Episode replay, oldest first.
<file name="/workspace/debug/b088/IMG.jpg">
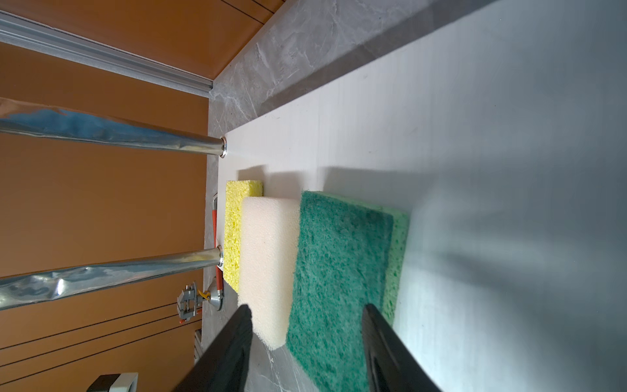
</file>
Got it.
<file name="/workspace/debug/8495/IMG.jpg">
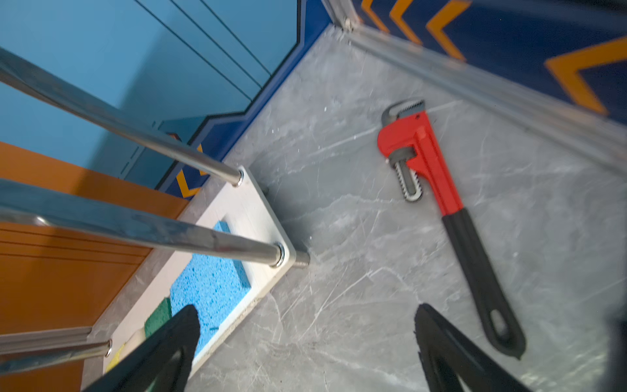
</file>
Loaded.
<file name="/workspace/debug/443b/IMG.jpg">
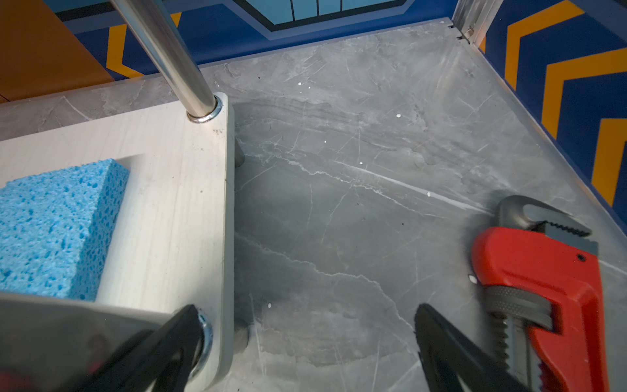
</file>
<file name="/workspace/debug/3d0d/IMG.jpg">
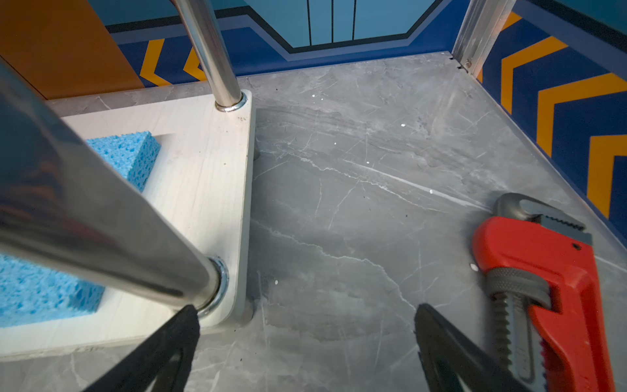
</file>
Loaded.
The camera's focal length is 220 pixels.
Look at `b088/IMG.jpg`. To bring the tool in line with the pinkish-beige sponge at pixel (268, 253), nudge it left.
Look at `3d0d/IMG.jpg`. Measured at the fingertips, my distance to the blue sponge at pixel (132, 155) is 16.1 centimeters.
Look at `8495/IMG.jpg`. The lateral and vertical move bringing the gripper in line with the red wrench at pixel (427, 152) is 14.5 centimeters right and 0.8 centimeters up.
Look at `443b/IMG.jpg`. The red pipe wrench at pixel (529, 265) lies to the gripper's right.
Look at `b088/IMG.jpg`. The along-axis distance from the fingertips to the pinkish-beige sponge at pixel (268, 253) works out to 8.2 centimeters.
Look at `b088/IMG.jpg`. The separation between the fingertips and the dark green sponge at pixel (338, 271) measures 3.7 centimeters.
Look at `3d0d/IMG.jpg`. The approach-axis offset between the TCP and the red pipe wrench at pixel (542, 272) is 4.5 centimeters.
